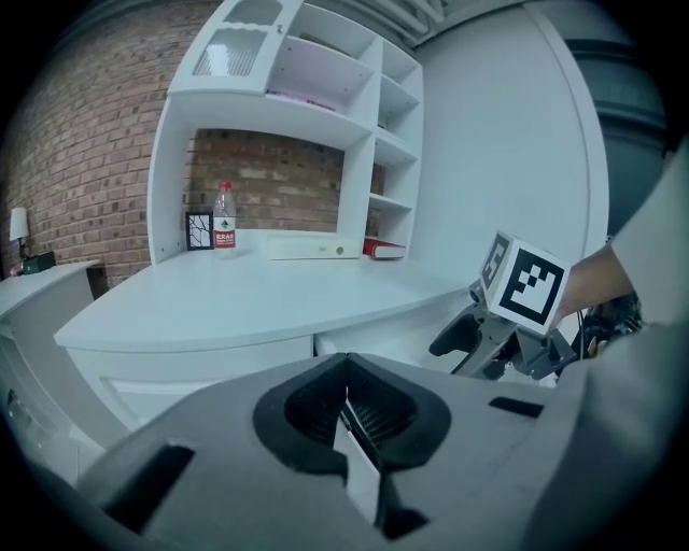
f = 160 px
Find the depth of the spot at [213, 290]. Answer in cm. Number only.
24
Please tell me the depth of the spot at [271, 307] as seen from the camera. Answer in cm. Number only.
22
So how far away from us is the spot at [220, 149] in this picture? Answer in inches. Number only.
20
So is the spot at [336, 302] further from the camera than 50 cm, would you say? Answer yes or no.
No.
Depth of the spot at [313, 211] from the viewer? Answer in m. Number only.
0.80
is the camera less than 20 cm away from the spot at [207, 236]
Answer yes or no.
No.
